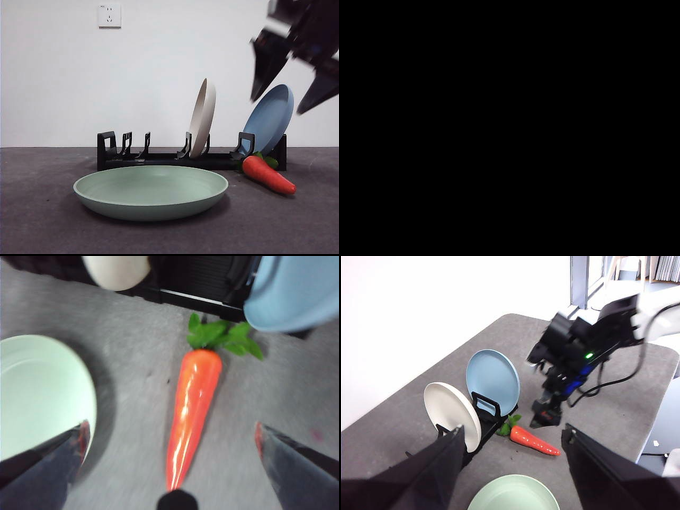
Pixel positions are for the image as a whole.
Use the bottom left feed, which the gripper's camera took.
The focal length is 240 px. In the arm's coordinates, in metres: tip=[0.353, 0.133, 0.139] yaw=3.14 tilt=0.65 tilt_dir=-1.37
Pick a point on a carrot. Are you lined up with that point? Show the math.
Carrot: pixel (190, 410)
Spot straight below the gripper: (188, 436)
Gap right in the image: about 0.004 m
Gap up in the image: about 0.025 m
Image right, in the arm's axes = (cos(yaw), sin(yaw)) = (cos(3.14), sin(3.14)) = (-1.000, 0.002)
Image up, in the arm's axes = (-sin(yaw), cos(yaw)) = (-0.002, -1.000)
Move = gap right * image right + gap up * image up = 0.004 * (-1.000, 0.002) + 0.025 * (-0.002, -1.000) = (-0.004, -0.025) m
Goal = tip + move = (0.353, 0.133) + (-0.004, -0.025) = (0.349, 0.108) m
Length of the move = sqrt((-0.004)^2 + (-0.025)^2) = 0.025 m
Lined up (within 0.02 m)? 0.025 >= 0.02, so no
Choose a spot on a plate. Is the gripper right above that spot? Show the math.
Plate: pixel (37, 393)
Spot straight below the gripper: (188, 436)
Gap right in the image: about -0.186 m
Gap up in the image: about 0.052 m
Image right, in the arm's axes = (cos(yaw), sin(yaw)) = (cos(3.14), sin(3.14)) = (-1.000, 0.002)
Image up, in the arm's axes = (-sin(yaw), cos(yaw)) = (-0.002, -1.000)
Move = gap right * image right + gap up * image up = -0.186 * (-1.000, 0.002) + 0.052 * (-0.002, -1.000) = (0.186, -0.052) m
Goal = tip + move = (0.353, 0.133) + (0.186, -0.052) = (0.539, 0.081) m
Length of the move = sqrt(0.186^2 + (-0.052)^2) = 0.193 m
Lined up (within 0.02 m)? 0.193 >= 0.02, so no
